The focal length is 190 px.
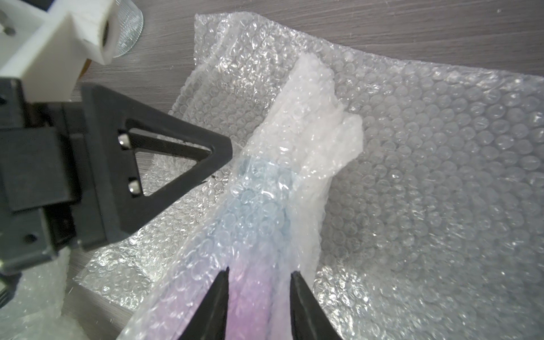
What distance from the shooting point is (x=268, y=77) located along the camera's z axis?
0.202 meters

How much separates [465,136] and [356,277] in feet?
0.413

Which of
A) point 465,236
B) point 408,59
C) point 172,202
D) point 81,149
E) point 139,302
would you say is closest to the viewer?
point 81,149

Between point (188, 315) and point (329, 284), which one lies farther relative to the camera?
point (329, 284)

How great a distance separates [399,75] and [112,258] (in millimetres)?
353

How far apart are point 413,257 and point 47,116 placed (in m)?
0.225

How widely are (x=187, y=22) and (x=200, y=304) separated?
0.329m

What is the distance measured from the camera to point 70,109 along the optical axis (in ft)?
0.287

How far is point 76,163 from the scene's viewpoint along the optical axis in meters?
0.084

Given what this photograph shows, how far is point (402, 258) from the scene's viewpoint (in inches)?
5.46

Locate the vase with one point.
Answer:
(252,211)

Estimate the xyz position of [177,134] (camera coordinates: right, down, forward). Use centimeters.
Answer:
(-4.9, -2.0, 10.9)

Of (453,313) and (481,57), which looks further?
(481,57)

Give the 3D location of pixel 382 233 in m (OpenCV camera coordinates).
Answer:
(0.091, 0.045, 0.146)

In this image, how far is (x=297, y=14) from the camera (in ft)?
0.694

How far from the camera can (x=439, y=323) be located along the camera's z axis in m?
0.126

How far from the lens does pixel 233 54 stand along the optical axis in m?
0.219

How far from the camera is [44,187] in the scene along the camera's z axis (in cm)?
7.1
